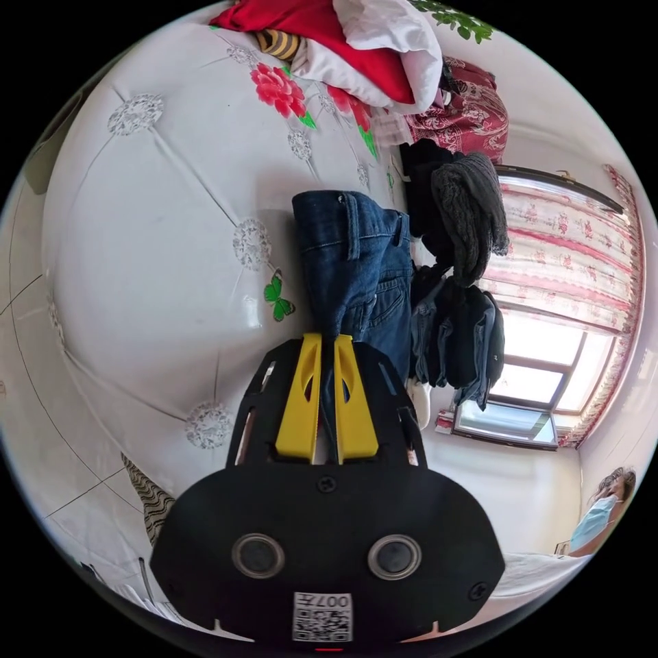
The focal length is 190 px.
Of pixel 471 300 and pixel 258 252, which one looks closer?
pixel 258 252

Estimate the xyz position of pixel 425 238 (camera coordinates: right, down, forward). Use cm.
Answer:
(28.7, -29.1, 50.4)

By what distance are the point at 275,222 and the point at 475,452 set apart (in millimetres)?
2965

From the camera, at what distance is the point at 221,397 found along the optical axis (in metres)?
0.11

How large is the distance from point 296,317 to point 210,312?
0.08 meters

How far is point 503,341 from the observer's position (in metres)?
0.43

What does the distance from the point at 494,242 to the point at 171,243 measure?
2.224 feet

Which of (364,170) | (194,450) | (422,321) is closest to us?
(194,450)

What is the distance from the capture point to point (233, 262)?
0.355ft

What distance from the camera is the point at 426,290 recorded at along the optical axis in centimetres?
55.7

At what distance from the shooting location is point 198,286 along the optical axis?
0.09 m

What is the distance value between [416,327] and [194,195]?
2.088 feet

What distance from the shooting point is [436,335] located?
0.57 m

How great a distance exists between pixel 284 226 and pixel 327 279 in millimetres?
58

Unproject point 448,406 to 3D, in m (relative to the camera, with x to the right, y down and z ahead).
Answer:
(1.529, 0.933, 2.130)

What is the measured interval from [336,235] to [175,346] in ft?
0.42

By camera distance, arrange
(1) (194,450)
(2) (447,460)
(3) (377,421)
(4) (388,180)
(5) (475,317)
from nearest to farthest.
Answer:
(3) (377,421) → (1) (194,450) → (4) (388,180) → (5) (475,317) → (2) (447,460)

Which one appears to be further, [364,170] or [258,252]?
[364,170]

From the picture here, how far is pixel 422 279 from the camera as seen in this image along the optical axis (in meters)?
0.58

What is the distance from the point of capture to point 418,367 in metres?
0.68

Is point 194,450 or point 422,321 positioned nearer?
point 194,450

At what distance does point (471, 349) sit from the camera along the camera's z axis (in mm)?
494

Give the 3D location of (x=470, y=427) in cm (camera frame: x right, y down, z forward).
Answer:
(190.2, 126.7, 203.0)
